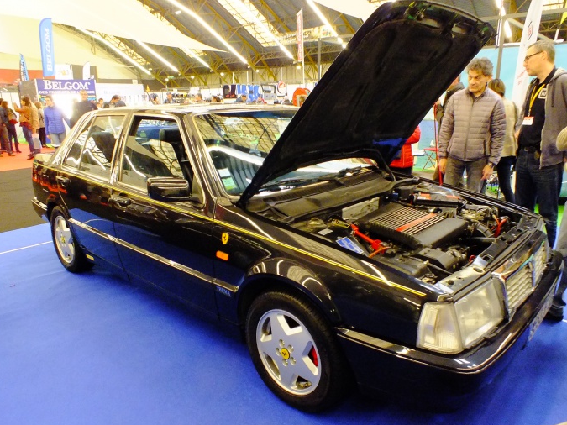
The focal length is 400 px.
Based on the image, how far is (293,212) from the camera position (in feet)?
7.06

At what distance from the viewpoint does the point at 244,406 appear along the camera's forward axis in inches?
81.5

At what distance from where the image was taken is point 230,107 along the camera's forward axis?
269 cm

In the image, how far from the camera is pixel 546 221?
317 cm

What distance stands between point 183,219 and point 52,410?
1.22 metres

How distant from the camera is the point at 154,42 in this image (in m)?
15.1

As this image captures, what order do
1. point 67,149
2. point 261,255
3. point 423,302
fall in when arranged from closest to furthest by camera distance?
point 423,302 → point 261,255 → point 67,149

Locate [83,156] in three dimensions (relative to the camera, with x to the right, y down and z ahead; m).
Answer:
(-1.66, -0.46, 3.32)

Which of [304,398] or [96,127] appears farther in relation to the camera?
[96,127]

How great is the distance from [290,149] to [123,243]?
4.99 feet

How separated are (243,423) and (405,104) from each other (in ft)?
7.26

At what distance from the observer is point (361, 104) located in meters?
2.35

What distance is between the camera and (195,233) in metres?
2.26

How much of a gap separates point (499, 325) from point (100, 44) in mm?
39366

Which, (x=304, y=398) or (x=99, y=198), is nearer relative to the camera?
(x=304, y=398)

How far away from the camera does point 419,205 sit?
268 centimetres

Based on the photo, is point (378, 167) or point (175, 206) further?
point (378, 167)

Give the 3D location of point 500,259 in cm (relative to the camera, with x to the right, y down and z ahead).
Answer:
(103, 23, 188)

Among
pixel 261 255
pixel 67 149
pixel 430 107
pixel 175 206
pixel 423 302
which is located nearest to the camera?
pixel 423 302

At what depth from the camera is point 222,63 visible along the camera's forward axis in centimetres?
3286

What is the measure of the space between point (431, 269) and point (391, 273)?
1.02ft

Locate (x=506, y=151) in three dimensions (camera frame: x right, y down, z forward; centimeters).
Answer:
(246, -67, 438)

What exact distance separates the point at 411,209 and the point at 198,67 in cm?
3534
